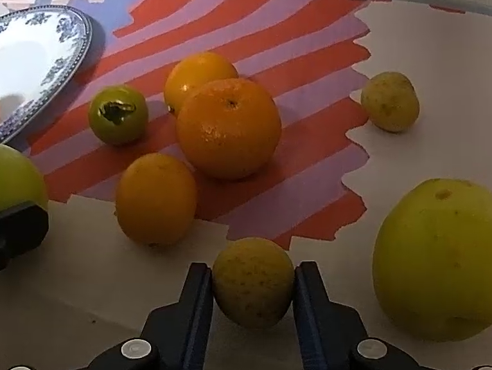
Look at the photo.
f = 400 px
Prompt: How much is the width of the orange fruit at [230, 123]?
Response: 4.2 cm

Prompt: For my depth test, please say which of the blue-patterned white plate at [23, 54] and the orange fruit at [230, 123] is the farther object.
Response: The blue-patterned white plate

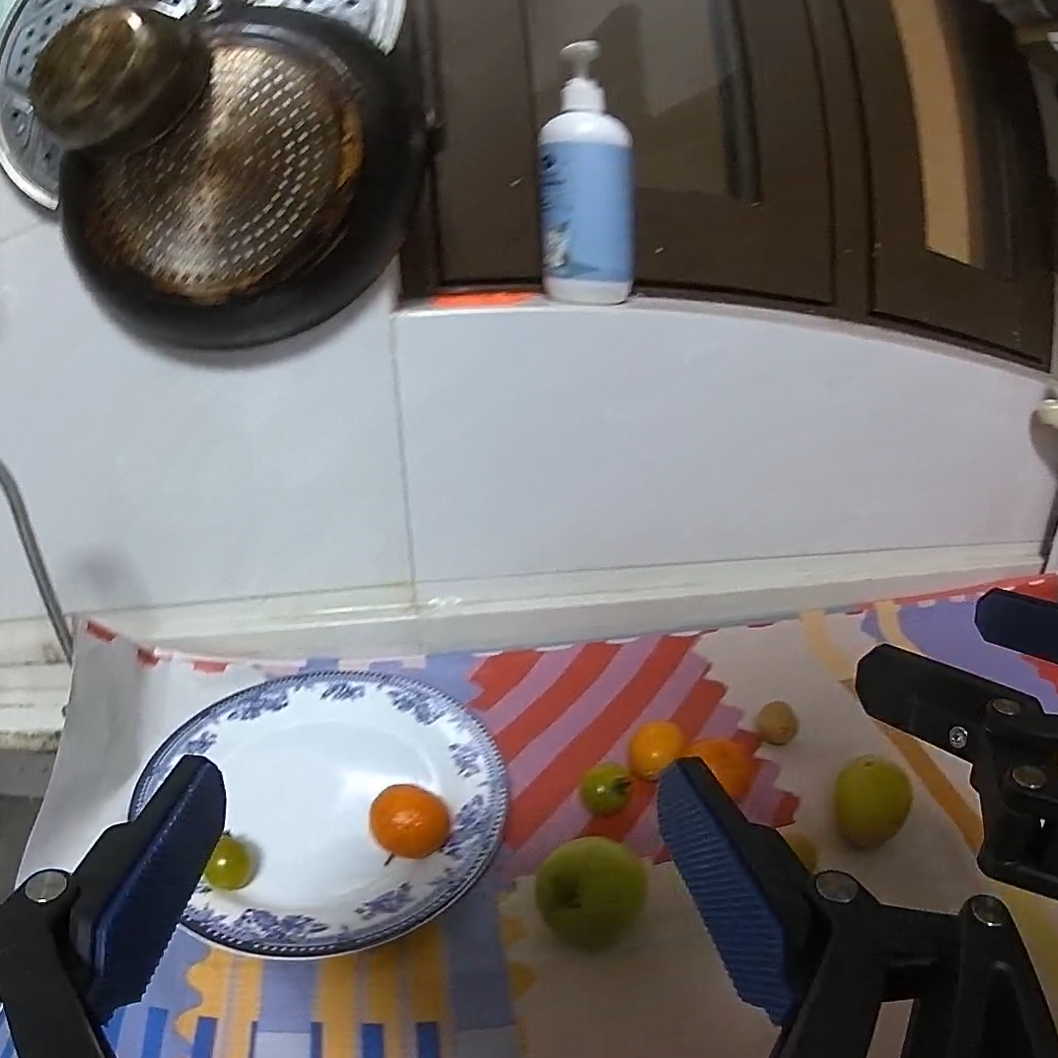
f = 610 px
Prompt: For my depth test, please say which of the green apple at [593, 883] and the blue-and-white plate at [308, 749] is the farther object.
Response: The blue-and-white plate

